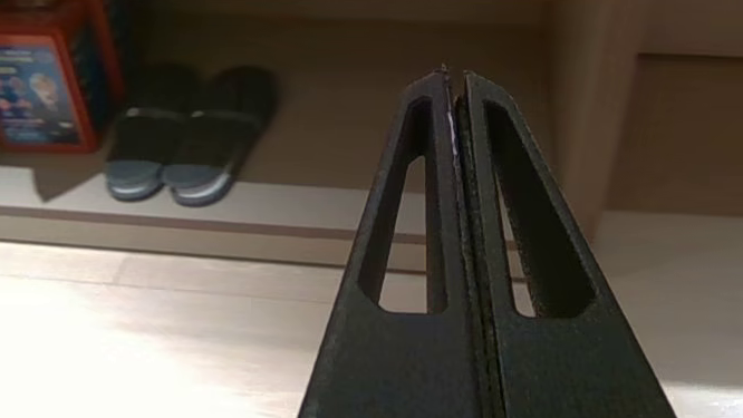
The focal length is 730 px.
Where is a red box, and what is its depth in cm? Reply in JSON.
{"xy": [34, 51], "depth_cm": 92.9}
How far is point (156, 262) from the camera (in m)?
0.965
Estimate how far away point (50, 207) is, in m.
0.954
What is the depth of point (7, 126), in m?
1.004
